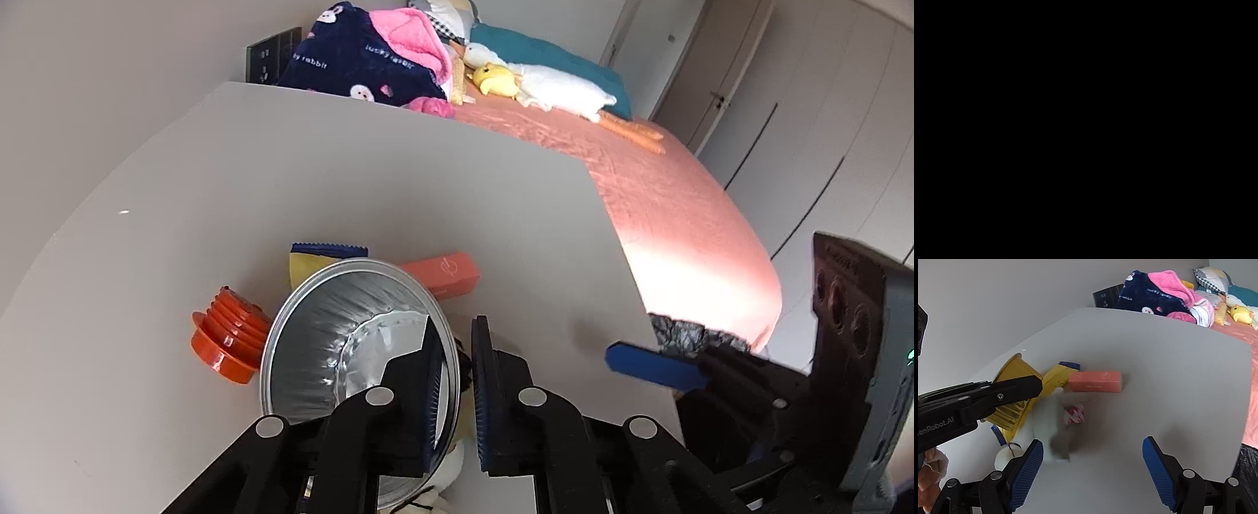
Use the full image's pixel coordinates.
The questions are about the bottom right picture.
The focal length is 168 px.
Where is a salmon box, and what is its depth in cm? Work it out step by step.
Location: (1094, 380)
Opposite edges: (1067, 382), (1122, 382)
Size in the image = 1122 - 1067 = 55 px
Real size ≈ 6.8 cm
Distance = focal length · real size / size in the image = 168 · 6.8 / 55 = 20.8 cm
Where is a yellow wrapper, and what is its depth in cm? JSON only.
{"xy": [1057, 378], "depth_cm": 22.1}
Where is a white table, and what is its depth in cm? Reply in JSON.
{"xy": [1160, 345], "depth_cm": 25.5}
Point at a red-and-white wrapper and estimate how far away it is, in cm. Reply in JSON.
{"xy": [1075, 414], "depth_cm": 17.2}
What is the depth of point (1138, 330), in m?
0.308
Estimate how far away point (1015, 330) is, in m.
0.382
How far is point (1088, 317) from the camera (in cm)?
41.5
